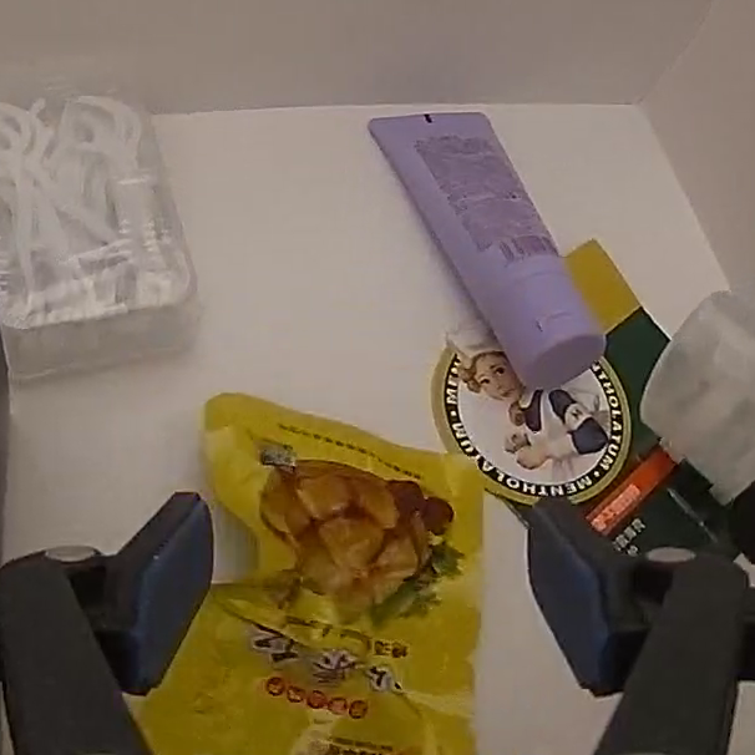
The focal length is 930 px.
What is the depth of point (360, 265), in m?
0.288
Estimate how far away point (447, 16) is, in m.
0.295
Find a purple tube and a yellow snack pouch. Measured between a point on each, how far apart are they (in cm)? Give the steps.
Purple tube: at (451, 165), depth ≈ 30.2 cm
Yellow snack pouch: at (340, 654), depth ≈ 21.0 cm
Difference in the image plane ≈ 13.2 cm
Depth difference = 30.2 - 21.0 = 9.2 cm
Total distance = √(difference in the image plane² + depth difference²) = √(13.2² + 9.2²) = 16.1 cm
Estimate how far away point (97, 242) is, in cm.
24.4
